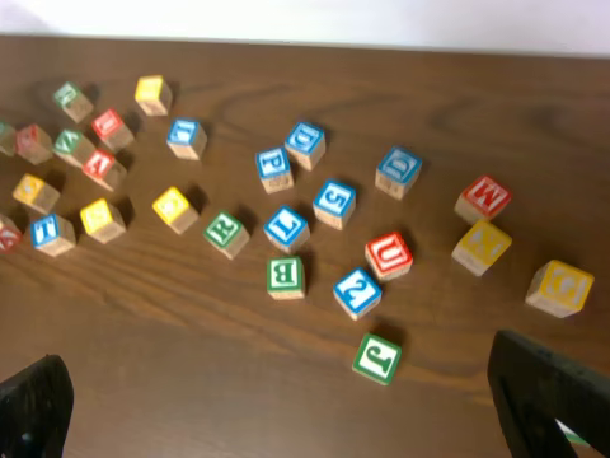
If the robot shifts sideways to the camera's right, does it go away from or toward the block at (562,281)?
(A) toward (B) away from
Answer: (A)
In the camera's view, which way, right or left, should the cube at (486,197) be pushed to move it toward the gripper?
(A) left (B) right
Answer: (A)
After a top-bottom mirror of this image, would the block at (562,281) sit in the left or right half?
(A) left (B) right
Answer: (B)
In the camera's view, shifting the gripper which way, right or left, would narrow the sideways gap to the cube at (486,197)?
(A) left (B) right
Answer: (B)
